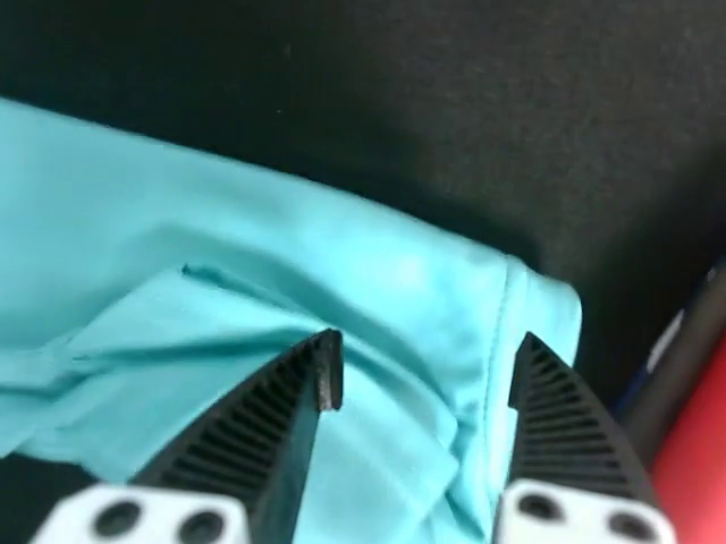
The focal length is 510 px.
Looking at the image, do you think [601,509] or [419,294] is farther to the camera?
[419,294]

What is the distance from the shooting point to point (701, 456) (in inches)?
6.08

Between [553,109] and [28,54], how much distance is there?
7.41 inches

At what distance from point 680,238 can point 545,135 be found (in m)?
0.066

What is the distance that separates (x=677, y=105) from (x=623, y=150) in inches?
0.99

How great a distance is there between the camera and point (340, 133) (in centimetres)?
18.9

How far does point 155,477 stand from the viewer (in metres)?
0.083

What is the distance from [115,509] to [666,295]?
199 millimetres

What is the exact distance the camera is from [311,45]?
18.5cm

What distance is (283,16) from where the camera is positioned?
0.183m

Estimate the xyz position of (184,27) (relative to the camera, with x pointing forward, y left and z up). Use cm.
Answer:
(18.3, 6.1, 8.3)

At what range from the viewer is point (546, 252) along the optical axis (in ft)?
0.643

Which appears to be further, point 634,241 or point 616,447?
point 634,241

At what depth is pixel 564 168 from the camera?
193 millimetres

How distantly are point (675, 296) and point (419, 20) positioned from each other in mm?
141

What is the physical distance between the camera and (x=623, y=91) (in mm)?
189

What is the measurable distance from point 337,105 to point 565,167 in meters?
0.088

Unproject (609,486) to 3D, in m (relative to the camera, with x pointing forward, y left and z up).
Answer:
(0.084, -0.041, -0.036)

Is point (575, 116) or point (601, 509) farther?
point (575, 116)

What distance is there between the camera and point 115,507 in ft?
0.244

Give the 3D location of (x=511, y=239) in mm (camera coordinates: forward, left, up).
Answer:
(195, -58, 9)
